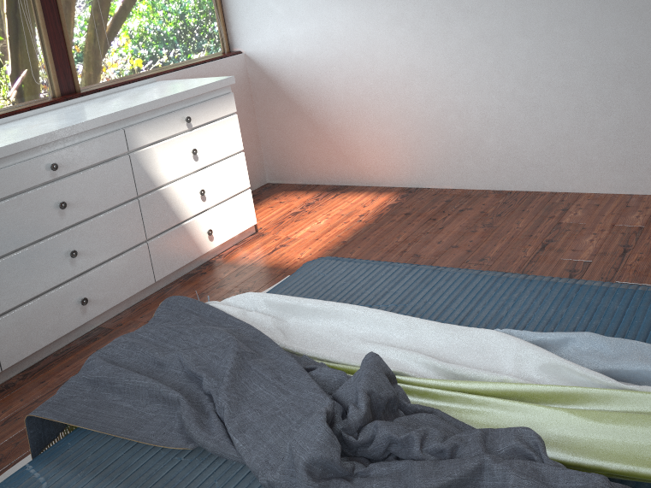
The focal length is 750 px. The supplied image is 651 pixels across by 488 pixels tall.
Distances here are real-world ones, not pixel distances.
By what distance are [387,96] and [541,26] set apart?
104cm

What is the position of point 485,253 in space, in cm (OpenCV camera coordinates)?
(72, 4, 342)

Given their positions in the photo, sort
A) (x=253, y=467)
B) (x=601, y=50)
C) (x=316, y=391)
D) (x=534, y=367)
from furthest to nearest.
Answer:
1. (x=601, y=50)
2. (x=534, y=367)
3. (x=316, y=391)
4. (x=253, y=467)

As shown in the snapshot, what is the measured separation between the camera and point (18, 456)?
2605 millimetres

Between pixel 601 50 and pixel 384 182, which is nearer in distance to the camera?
pixel 601 50

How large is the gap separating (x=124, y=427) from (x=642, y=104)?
2866mm

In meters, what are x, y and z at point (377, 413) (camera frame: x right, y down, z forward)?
(0.11, 0.34, 1.64)

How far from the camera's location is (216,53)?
15.8 feet

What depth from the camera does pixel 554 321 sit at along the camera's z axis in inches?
84.3

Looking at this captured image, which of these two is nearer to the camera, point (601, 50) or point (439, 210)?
point (601, 50)

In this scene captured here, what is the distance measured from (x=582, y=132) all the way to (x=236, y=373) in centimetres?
261

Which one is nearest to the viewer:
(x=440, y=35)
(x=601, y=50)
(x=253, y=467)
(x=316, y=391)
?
(x=253, y=467)

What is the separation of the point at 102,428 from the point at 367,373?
0.65 meters

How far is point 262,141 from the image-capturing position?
199 inches

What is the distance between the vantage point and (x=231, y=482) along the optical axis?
1772 millimetres

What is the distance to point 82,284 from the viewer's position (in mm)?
3297

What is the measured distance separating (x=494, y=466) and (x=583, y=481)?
15 cm

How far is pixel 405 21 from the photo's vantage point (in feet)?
13.5

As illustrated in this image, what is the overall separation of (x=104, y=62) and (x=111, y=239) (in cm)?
124

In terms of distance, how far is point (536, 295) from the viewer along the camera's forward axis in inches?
90.8

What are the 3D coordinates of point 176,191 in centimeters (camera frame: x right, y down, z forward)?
(-72, -26, 367)

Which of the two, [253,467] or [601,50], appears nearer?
[253,467]

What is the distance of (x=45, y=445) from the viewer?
212 cm
